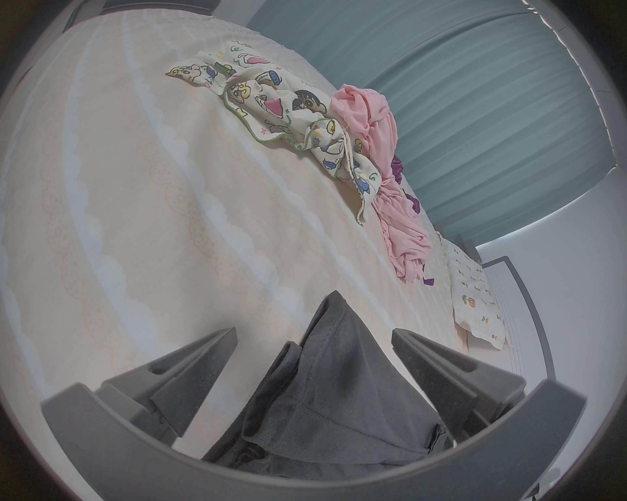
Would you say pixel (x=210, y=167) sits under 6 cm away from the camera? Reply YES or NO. NO.
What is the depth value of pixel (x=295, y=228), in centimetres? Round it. 15 cm.
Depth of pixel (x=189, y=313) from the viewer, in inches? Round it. 3 in.
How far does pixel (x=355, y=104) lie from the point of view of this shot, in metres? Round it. 0.18 m.
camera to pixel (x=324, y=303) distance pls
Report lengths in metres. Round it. 0.14 m.
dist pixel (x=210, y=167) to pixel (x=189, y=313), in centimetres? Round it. 11 cm.
